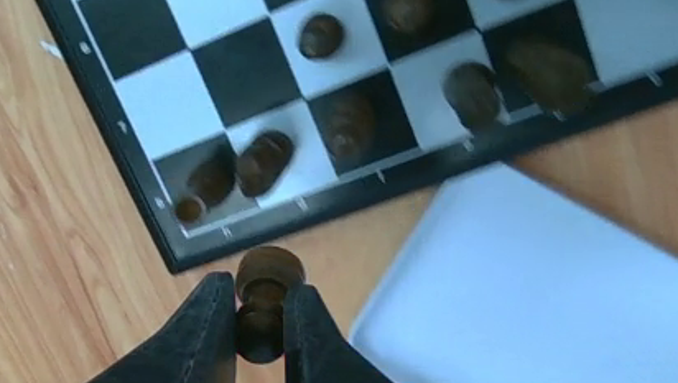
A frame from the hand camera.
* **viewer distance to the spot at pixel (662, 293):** 0.275 m
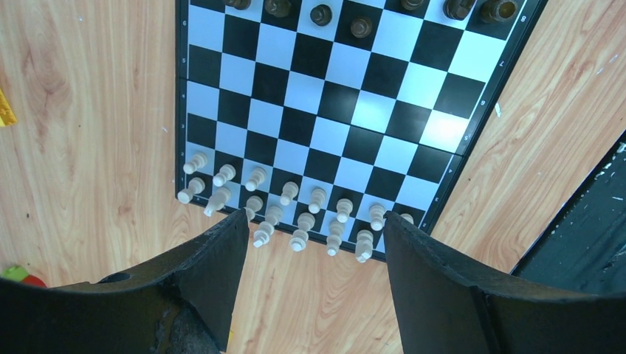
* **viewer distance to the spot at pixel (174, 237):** 0.419 m
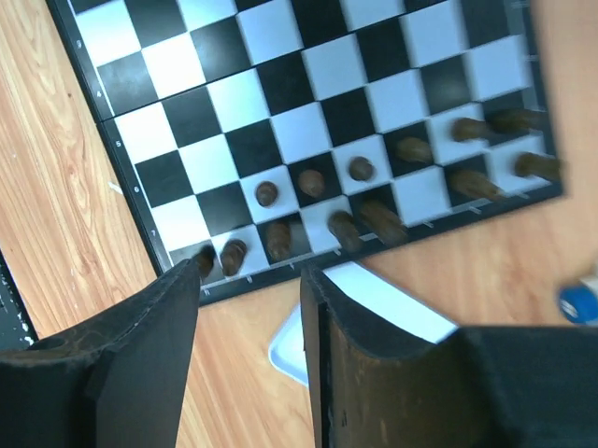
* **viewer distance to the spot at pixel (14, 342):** 0.297 m
